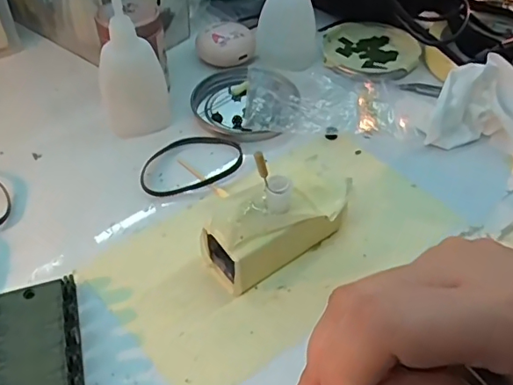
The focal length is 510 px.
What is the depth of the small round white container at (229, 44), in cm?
41.8
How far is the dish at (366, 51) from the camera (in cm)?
43.2
